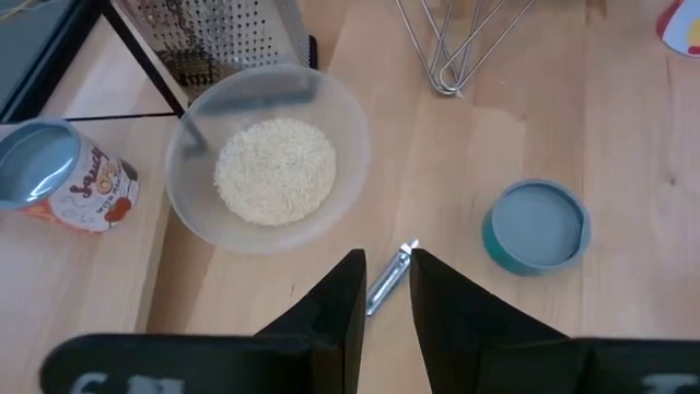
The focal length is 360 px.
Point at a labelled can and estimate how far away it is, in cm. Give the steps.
Location: (69, 184)
Edges: (55, 221), (77, 133)
Size in the image = √((77 - 55)² + (221 - 133)²) = 91 px
Physical size ≈ 5.8 cm
Depth = focal length · physical size / size in the image = 360 · 5.8 / 91 = 22.9 cm
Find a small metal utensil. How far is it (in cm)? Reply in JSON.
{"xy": [387, 280], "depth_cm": 25.8}
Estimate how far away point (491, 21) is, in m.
0.354
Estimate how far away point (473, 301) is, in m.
0.071
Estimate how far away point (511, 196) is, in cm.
25.5
